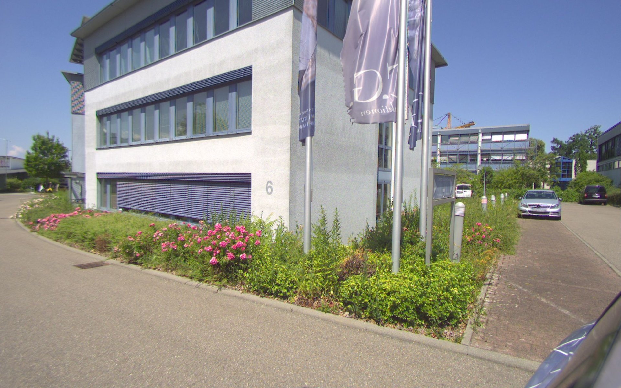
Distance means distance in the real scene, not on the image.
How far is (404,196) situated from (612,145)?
60.2m

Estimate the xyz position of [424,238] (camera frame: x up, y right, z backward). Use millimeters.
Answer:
(-818, 2086, -5648)

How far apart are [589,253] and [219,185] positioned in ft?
33.6

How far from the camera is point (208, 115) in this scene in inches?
454

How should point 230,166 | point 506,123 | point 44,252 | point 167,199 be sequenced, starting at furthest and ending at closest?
1. point 506,123
2. point 167,199
3. point 230,166
4. point 44,252

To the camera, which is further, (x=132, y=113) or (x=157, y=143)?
(x=132, y=113)

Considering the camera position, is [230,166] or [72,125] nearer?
[230,166]

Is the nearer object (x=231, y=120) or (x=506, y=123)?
(x=231, y=120)

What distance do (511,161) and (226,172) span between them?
1938 inches

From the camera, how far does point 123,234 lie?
7197 millimetres

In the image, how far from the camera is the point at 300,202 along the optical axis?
9.44 m

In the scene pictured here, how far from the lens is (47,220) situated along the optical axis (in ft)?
35.3

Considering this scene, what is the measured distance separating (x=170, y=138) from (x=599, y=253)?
13708mm

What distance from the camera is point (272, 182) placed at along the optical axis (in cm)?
945

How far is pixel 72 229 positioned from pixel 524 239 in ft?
40.2

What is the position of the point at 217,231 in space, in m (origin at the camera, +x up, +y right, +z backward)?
(-0.70, -1.56, -5.60)

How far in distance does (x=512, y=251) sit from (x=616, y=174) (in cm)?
5074

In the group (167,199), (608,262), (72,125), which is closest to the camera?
(608,262)

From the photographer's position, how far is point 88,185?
59.4 ft

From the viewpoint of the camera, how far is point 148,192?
46.5 feet

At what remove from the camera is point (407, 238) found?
594cm

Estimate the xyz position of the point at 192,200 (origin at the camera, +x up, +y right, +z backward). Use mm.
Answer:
(-358, -4305, -12128)

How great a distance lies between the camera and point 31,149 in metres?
51.7
